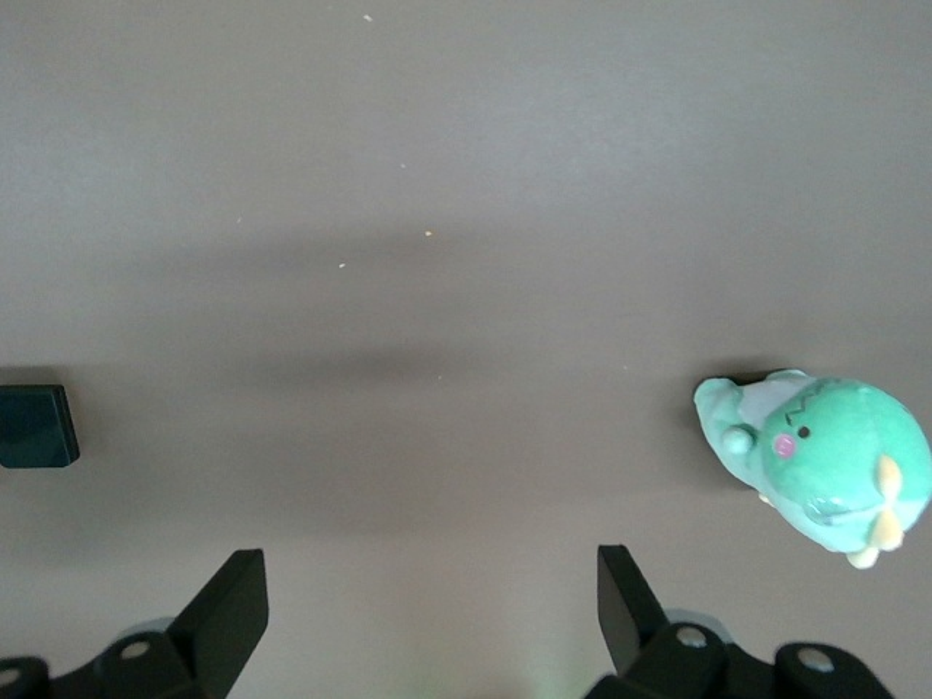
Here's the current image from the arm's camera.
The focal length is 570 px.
Question: How far is the toy at <833, 452> from my fingertips?
(1) 3.0 in
(2) 6.1 in
(3) 12.6 in
Answer: 3

